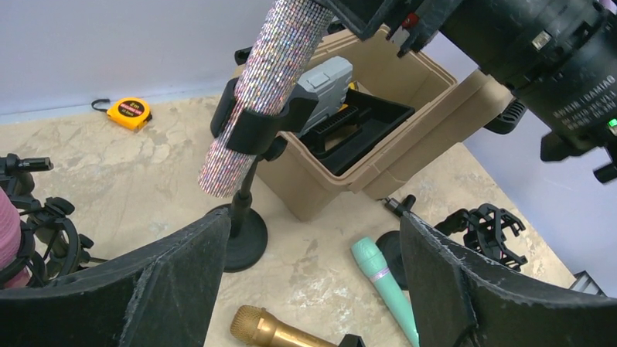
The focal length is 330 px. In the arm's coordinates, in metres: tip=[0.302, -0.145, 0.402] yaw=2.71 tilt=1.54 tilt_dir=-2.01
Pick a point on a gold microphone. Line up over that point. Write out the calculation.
Gold microphone: pixel (258, 329)
Where the gripper would land: below the picture
Offset right in the picture ≈ 0.024 m
Offset up in the picture ≈ 0.033 m
Picture right, in the arm's axes = (cos(yaw), sin(yaw)) = (cos(2.71), sin(2.71)) = (-0.908, 0.418)
Picture up, in the arm's axes = (-sin(yaw), cos(yaw)) = (-0.418, -0.908)
Move = offset right × picture right + offset up × picture up = 0.024 × (-0.908, 0.418) + 0.033 × (-0.418, -0.908) = (-0.036, -0.020) m
New position = tip + move = (0.302, -0.145) + (-0.036, -0.020) = (0.266, -0.165) m
Length of the move = √((-0.036)² + (-0.020)²) = 0.041 m
Lined up before the move (within 0.02 m)? 0.041 ≥ 0.02, so no
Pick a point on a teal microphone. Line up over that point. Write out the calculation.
Teal microphone: pixel (367, 254)
Where the gripper would land: below the picture
Offset right in the picture ≈ 0.188 m
Offset up in the picture ≈ 0.163 m
Picture right, in the arm's axes = (cos(yaw), sin(yaw)) = (cos(2.71), sin(2.71)) = (-0.908, 0.418)
Picture up, in the arm's axes = (-sin(yaw), cos(yaw)) = (-0.418, -0.908)
Move = offset right × picture right + offset up × picture up = 0.188 × (-0.908, 0.418) + 0.163 × (-0.418, -0.908) = (-0.239, -0.069) m
New position = tip + move = (0.302, -0.145) + (-0.239, -0.069) = (0.063, -0.214) m
Length of the move = √((-0.239)² + (-0.069)²) = 0.249 m
Lined up before the move (within 0.02 m)? 0.249 ≥ 0.02, so no
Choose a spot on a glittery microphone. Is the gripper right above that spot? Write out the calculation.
Glittery microphone: pixel (297, 22)
Where the gripper would land: below the picture
Offset right in the picture ≈ -0.023 m
Offset up in the picture ≈ 0.126 m
Picture right, in the arm's axes = (cos(yaw), sin(yaw)) = (cos(2.71), sin(2.71)) = (-0.908, 0.418)
Picture up, in the arm's axes = (-sin(yaw), cos(yaw)) = (-0.418, -0.908)
Move = offset right × picture right + offset up × picture up = -0.023 × (-0.908, 0.418) + 0.126 × (-0.418, -0.908) = (-0.032, -0.124) m
New position = tip + move = (0.302, -0.145) + (-0.032, -0.124) = (0.270, -0.269) m
Length of the move = √((-0.032)² + (-0.124)²) = 0.128 m
Lined up (within 0.02 m)? 0.128 ≥ 0.02, so no
